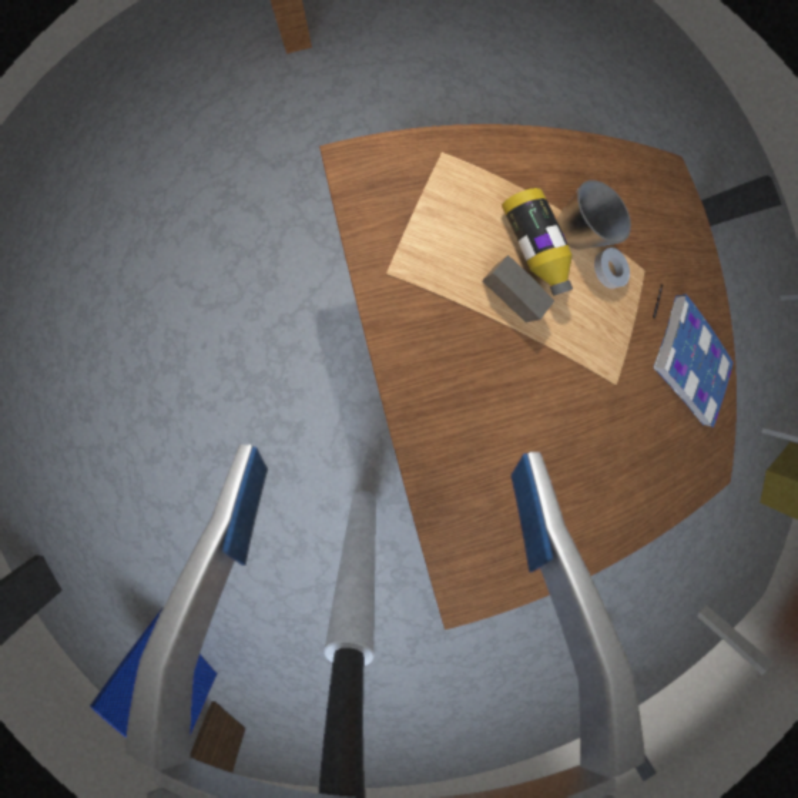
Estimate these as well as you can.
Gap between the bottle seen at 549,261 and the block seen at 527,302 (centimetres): 1.3
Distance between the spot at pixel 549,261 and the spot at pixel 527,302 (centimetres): 6.1
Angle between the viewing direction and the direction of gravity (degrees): 8
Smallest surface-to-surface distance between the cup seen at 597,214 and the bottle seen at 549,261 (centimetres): 1.8
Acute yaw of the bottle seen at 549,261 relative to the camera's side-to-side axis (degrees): 68
